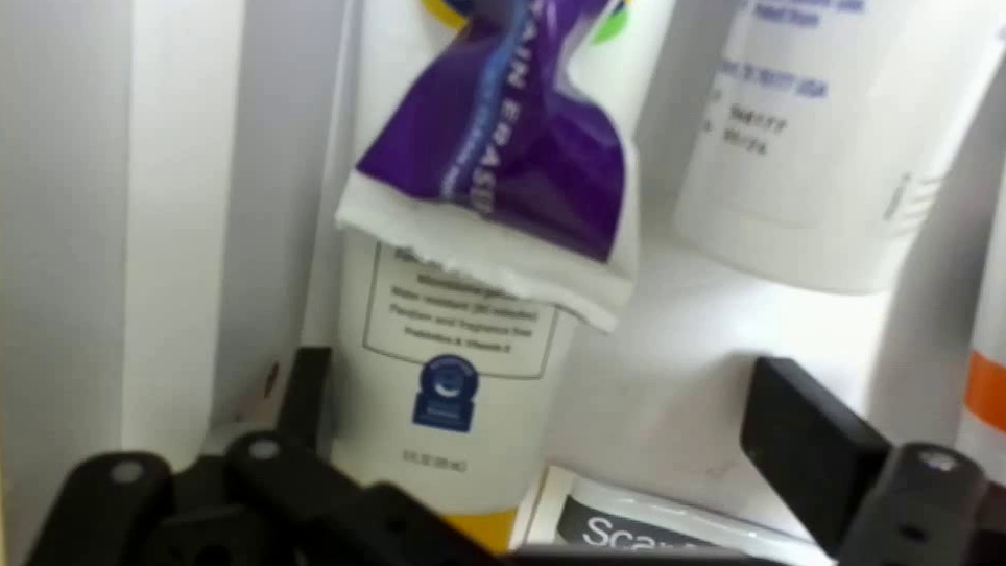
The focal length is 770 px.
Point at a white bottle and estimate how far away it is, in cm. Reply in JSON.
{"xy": [834, 110], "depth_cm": 11.1}
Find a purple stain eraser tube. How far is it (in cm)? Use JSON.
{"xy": [521, 120], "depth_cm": 12.1}
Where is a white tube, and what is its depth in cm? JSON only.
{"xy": [458, 381], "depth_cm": 15.0}
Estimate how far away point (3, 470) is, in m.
0.11
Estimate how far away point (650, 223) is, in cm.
15.6
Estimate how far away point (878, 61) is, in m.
0.11
